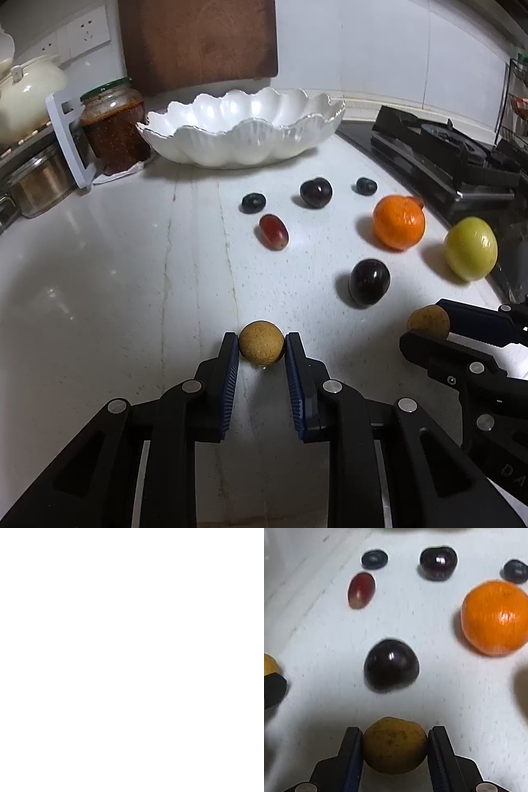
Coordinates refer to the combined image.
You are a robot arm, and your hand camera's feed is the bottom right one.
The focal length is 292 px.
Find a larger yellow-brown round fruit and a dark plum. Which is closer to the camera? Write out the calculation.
Larger yellow-brown round fruit: at (394, 751), depth ≈ 10.6 cm
Dark plum: at (391, 664), depth ≈ 14.5 cm
Comparison: 10.6 < 14.5
Answer: larger yellow-brown round fruit
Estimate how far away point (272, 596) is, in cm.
23.4
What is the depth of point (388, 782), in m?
0.126
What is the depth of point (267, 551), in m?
0.301
